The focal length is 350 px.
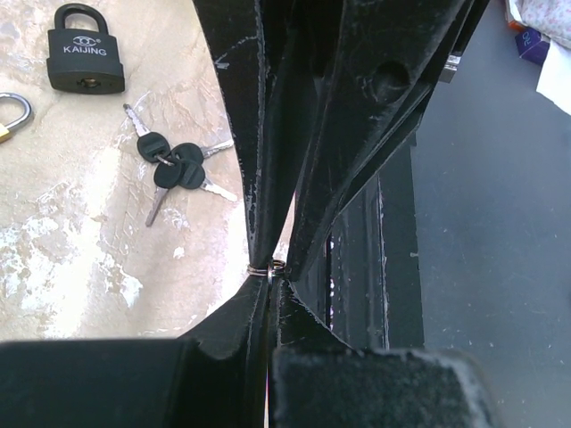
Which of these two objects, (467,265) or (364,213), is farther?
(467,265)

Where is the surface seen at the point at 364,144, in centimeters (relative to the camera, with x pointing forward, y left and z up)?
(8.5, -1.8, 1.8)

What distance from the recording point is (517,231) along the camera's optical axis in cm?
48.1

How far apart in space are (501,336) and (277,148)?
17.15 inches

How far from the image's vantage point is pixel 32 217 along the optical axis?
0.265 m

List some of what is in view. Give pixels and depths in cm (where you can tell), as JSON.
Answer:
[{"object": "small silver metal ring", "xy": [272, 267]}, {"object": "black padlock", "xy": [86, 49], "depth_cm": 29.3}, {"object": "small brass padlock", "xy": [9, 116]}]

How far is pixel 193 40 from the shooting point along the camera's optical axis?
370 millimetres

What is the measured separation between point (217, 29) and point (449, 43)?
0.204 ft

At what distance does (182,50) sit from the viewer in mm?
361

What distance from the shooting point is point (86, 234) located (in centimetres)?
27.7

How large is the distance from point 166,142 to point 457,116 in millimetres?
409

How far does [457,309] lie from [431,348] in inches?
2.37

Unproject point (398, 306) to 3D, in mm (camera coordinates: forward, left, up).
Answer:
(366, -113, -94)

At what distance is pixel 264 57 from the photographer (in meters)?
0.082

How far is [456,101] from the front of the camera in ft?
1.680

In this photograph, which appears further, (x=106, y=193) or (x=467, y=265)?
(x=467, y=265)

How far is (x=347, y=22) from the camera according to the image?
68mm

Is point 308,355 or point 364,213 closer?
point 308,355
